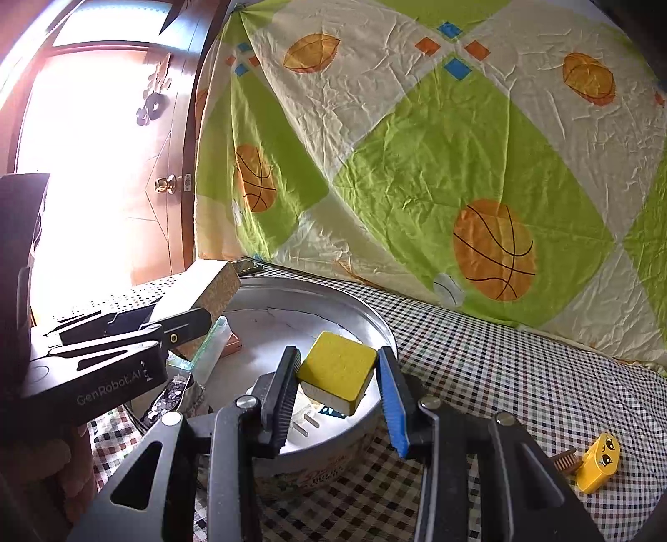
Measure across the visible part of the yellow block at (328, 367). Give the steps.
Actual size ≈ 2.9 cm
Edges: (306, 356), (367, 386)
Apparent size = sqrt((367 - 306)^2 + (386 - 356)^2) = 68 px
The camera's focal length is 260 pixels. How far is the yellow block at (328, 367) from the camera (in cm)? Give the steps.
Depth = focal length * actual size / apparent size = 260 * 2.9 / 68 = 11.1 cm
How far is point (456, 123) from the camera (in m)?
0.309
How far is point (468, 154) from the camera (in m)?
0.317
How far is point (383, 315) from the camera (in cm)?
40.4
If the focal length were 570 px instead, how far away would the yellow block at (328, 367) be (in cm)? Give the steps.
Depth = focal length * actual size / apparent size = 570 * 2.9 / 68 = 24.3 cm
